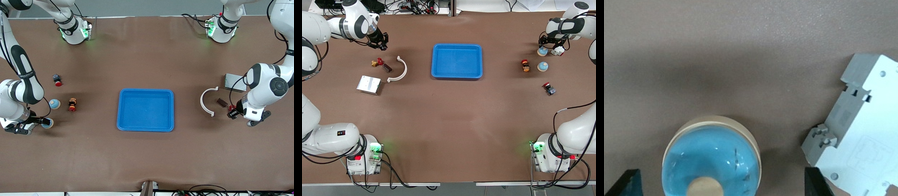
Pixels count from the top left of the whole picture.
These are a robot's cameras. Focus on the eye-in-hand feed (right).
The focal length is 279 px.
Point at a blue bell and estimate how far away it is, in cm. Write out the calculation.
Pixel: (712, 180)
Opposite edges: (662, 171), (760, 171)
Apparent size = 760 - 662 = 98 px
Real size ≈ 5.6 cm
Depth = focal length × real size / apparent size = 279 × 5.6 / 98 = 15.9 cm
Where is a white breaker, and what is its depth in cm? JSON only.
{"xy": [886, 128], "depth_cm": 14.8}
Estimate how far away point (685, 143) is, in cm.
15.6
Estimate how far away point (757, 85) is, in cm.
18.2
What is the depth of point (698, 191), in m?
0.147
